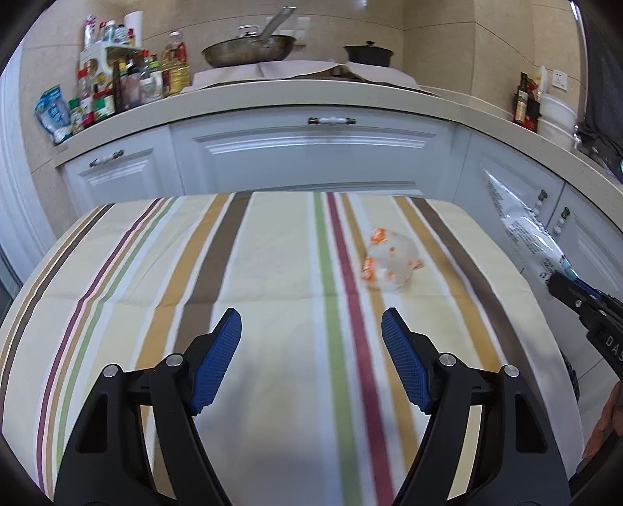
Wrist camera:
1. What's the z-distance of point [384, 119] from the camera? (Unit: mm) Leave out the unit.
537
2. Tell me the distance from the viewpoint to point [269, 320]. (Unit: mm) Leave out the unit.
189
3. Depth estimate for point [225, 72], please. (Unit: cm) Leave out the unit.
51.0
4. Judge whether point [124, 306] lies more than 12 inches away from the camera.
no
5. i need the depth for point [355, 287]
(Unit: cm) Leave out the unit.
21.9
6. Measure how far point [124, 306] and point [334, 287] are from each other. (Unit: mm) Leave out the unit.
217
